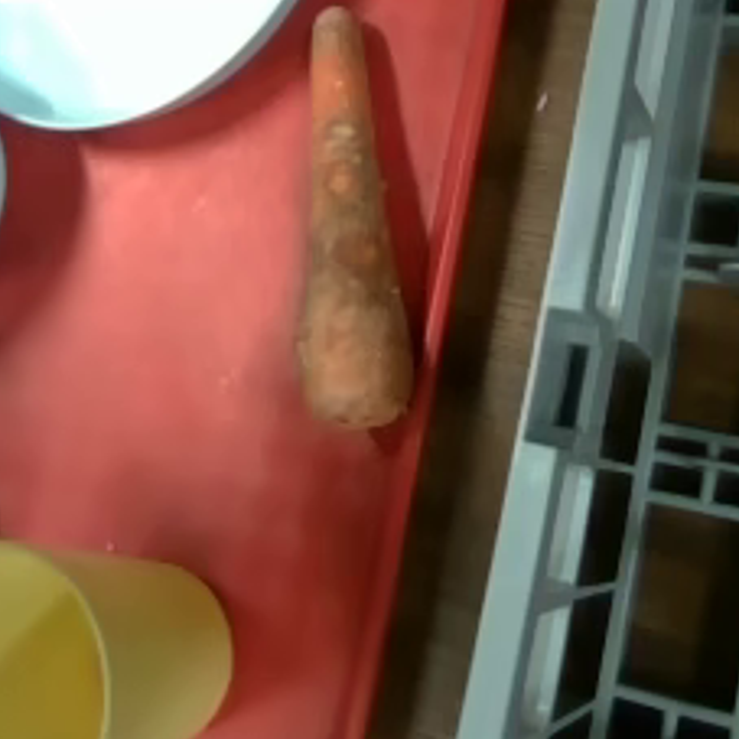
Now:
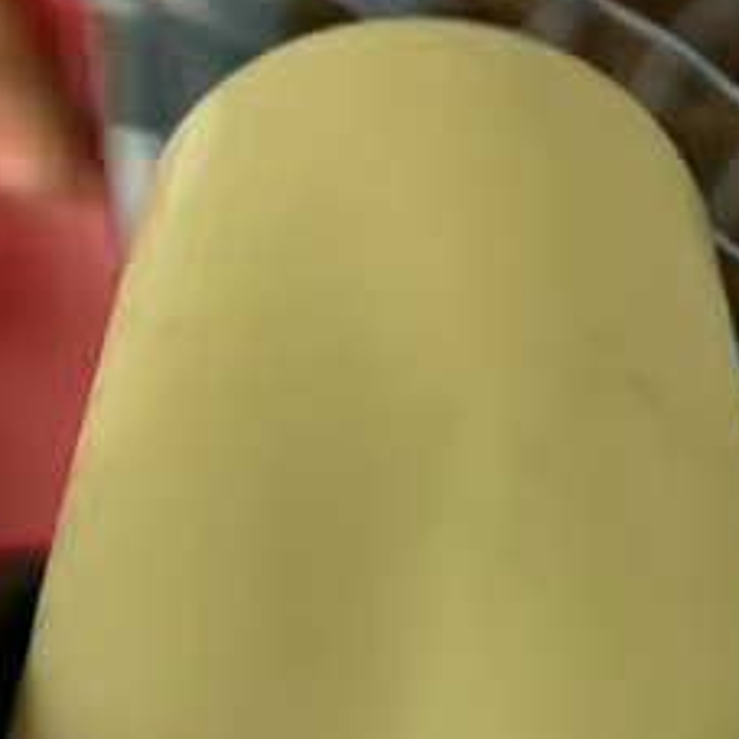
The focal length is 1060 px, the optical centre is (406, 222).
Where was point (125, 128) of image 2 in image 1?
[522, 443]
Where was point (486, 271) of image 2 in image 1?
out of view
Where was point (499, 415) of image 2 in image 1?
out of view
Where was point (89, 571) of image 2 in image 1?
moved
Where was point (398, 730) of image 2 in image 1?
out of view
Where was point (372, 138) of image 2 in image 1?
out of view
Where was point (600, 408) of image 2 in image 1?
out of view
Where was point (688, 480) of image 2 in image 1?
out of view
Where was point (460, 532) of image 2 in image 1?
out of view
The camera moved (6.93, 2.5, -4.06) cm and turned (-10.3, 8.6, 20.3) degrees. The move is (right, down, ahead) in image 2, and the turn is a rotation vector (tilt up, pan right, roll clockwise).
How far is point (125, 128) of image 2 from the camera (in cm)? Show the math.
Match in image 1: (522, 443)
Lens distortion: small
Without the rotation = (522, 443) rotated by (10.3, -8.6, -20.3) degrees = (399, 227)
Disparity in x = 399 − 125 = 274 px
Pixels from centre = 399 − 406 = -7 px
Depth = (focal length × move right − pixels from centre × move ahead) / disparity = (1060 × 6.93 − (-7) × (-4.06)) / 274 = (7345.8 − 28.42) / 274 = 7317.38 / 274 = 26.7 cm
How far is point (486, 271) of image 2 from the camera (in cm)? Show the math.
Match in image 1: out of view, so can't triangulate
Estimated depth ≈ 8.4 cm
